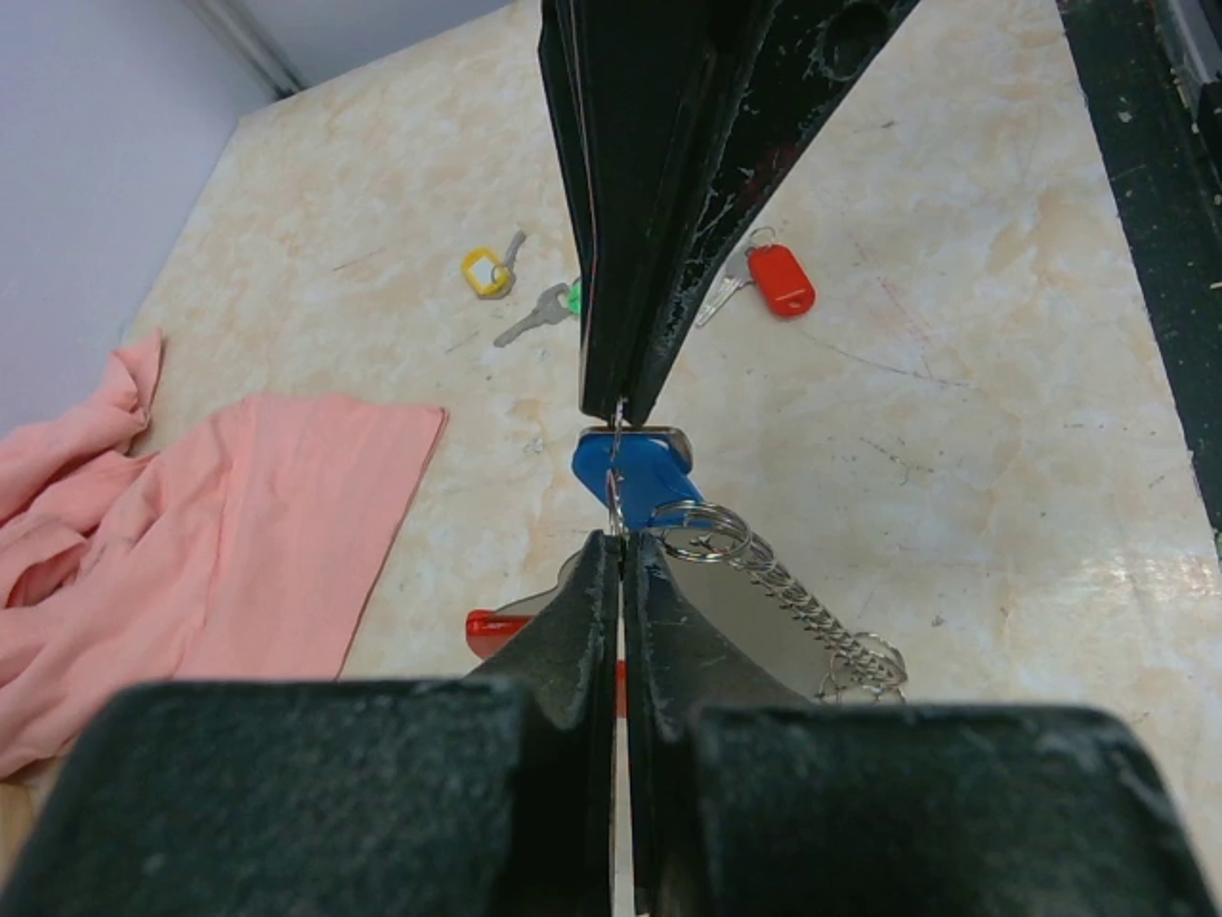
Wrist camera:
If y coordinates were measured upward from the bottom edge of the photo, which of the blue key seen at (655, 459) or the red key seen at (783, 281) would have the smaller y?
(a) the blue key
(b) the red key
a
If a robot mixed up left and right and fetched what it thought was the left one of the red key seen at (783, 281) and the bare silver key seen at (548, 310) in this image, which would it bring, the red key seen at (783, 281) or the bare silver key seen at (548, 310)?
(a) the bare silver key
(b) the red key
b
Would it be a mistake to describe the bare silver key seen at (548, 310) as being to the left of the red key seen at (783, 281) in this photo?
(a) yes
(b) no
b
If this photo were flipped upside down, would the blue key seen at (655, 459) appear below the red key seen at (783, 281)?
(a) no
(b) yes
a
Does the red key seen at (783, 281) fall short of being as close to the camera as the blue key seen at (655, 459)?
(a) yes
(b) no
a
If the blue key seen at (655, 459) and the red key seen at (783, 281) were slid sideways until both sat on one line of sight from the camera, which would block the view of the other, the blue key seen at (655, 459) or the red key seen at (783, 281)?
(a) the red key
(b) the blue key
b
